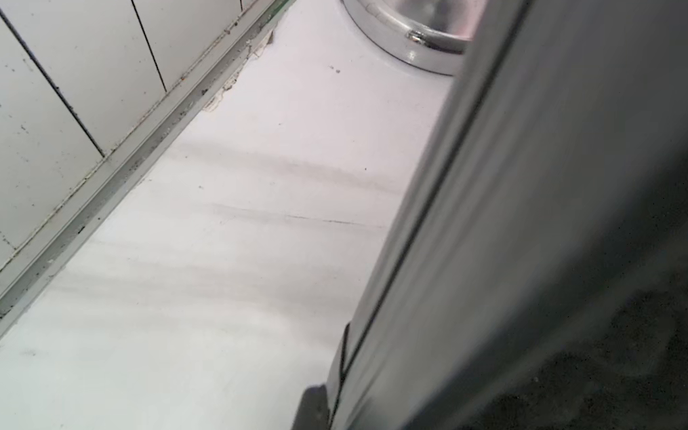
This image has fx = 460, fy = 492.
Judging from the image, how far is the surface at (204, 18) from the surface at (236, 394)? 20.1 cm.
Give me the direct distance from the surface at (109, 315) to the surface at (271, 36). 17.2 cm.
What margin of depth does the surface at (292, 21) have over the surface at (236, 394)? 7.5 cm.
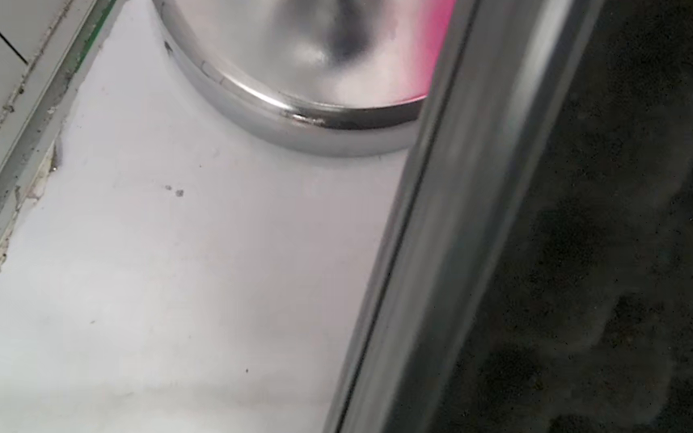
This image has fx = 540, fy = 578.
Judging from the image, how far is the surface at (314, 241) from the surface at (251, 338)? 3.8 cm.
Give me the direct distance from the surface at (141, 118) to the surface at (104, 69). 2.4 cm.
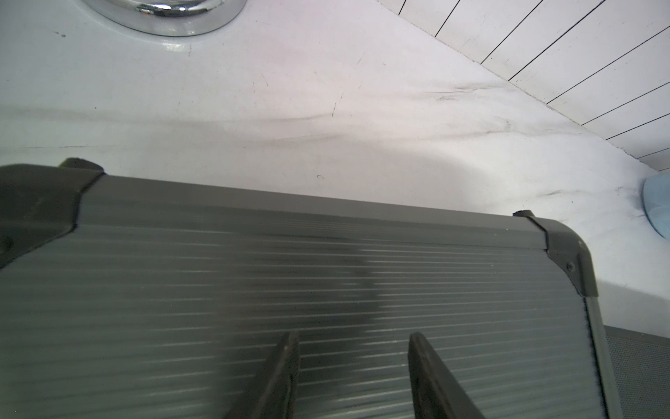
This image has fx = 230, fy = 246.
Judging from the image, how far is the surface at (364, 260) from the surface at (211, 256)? 7.7 cm.
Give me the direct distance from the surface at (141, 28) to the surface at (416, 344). 28.8 cm.
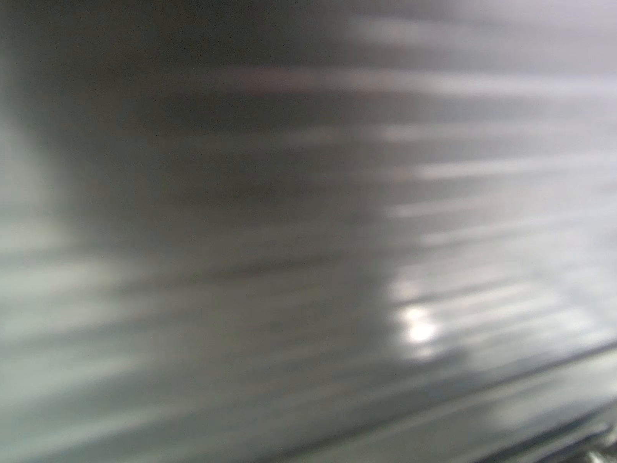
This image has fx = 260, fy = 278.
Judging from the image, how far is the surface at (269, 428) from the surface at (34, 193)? 10.5 cm.
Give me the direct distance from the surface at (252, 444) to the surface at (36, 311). 10.4 cm.
